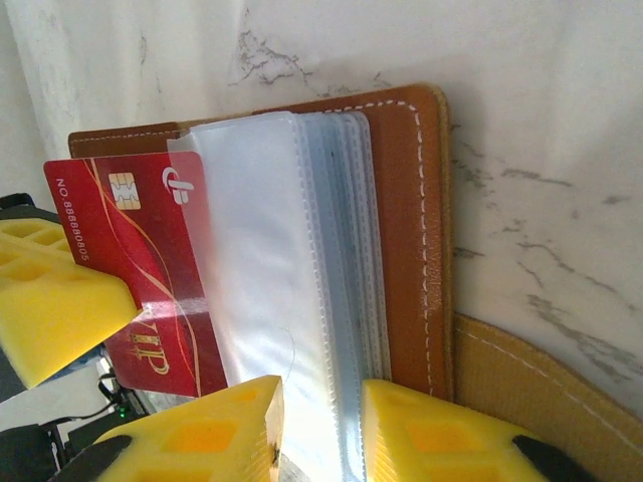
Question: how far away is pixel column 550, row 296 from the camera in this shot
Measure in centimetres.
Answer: roughly 6.1 cm

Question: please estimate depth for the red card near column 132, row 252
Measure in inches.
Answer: roughly 4.9 in

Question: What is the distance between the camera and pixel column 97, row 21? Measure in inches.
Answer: roughly 8.1 in

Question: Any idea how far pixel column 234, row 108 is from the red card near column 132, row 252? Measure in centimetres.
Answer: roughly 5.5 cm

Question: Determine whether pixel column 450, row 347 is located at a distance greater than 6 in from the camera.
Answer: nope

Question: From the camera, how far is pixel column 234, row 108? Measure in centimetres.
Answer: roughly 11.9 cm

